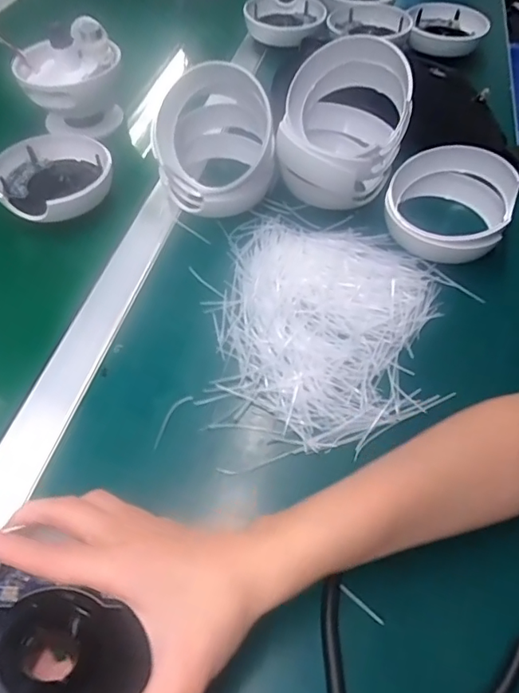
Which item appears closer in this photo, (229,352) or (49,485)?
(49,485)

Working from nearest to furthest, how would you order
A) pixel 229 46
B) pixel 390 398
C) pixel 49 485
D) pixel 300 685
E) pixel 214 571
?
pixel 214 571, pixel 300 685, pixel 49 485, pixel 390 398, pixel 229 46

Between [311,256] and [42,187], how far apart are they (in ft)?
0.943

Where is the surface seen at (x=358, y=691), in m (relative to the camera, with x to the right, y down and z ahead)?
(0.054, 0.189, 0.280)

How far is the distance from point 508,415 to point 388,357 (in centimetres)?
11.8

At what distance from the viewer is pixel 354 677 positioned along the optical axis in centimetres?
28.4

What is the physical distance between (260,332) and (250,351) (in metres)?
0.020

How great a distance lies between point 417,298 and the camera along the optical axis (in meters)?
0.454

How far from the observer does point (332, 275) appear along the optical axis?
460mm

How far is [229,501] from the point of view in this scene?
1.148ft

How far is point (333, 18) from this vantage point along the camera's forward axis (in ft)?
2.431

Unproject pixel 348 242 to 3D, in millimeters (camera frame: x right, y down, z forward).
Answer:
(86, -100, 493)

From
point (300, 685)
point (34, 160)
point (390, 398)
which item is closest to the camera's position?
point (300, 685)

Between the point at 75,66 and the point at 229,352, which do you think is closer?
the point at 229,352

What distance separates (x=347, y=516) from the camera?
278mm

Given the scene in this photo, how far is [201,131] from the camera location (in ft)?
1.832

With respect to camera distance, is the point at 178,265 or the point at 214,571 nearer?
the point at 214,571

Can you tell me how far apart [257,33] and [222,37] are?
370mm

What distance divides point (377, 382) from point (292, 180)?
23.4 centimetres

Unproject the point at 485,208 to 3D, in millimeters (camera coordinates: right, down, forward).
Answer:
(234, -143, 526)

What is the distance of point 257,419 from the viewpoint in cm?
38.5

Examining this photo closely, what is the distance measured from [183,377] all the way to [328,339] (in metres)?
0.123

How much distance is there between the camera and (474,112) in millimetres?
561
